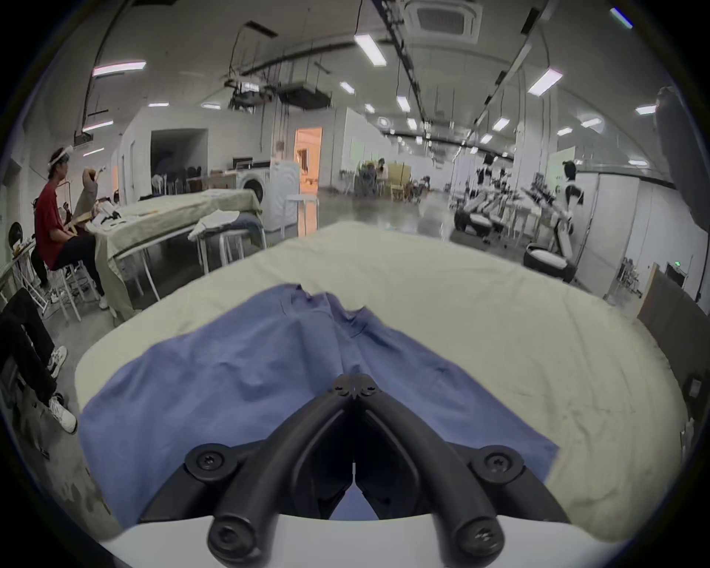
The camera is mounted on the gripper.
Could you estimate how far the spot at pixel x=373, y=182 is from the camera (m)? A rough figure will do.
5.89 meters.
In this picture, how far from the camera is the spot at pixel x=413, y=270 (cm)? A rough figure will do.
56 centimeters.
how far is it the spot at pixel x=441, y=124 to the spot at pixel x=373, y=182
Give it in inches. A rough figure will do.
164 inches.
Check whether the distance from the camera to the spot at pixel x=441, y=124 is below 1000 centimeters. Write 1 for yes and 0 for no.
1
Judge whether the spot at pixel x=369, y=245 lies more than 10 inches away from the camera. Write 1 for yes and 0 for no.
1
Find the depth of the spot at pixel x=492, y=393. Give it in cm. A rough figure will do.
22 centimeters.
